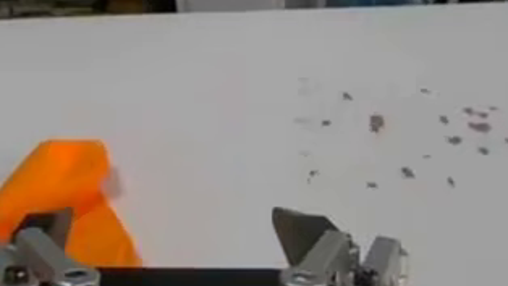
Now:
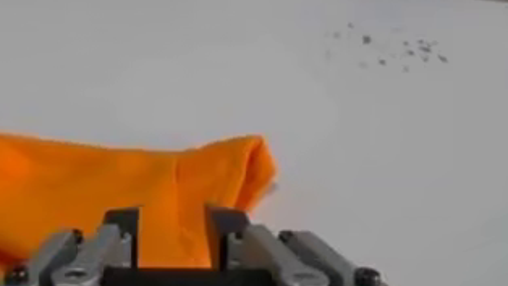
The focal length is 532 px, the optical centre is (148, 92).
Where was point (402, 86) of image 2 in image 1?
[452, 233]
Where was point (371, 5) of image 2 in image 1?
[379, 48]
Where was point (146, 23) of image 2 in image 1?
[20, 158]
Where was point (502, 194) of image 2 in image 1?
out of view
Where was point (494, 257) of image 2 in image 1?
out of view
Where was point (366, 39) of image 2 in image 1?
[377, 124]
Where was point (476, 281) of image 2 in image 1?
out of view
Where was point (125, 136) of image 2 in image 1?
out of view
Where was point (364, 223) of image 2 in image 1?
out of view
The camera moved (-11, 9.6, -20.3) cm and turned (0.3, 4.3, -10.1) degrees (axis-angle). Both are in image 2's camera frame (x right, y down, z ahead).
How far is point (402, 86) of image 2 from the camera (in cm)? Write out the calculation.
Match in image 1: (452, 233)
Lens distortion: small
Without the rotation = (452, 233) rotated by (-0.3, -4.3, 10.1) degrees = (374, 277)
Shift in y = 277 - 86 = 191 px
Pixels from centre = 277 - 92 = 185 px
Depth = (focal length * move down - pixels from centre * move ahead) / shift = (532 * 9.6 - 185 * (-20.3)) / 191 = (5107.2 - (-3755.5)) / 191 = 8862.7 / 191 = 46.4 cm
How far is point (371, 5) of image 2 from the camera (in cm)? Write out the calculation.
Match in image 1: (379, 48)
Lens distortion: small
Without the rotation = (379, 48) rotated by (-0.3, -4.3, 10.1) degrees = (337, 89)
Shift in y = 89 - 5 = 84 px
Pixels from centre = 89 - 92 = -3 px
Depth = (focal length * move down - pixels from centre * move ahead) / shift = (532 * 9.6 - (-3) * (-20.3)) / 84 = (5107.2 - 60.9) / 84 = 5046.3 / 84 = 60.1 cm
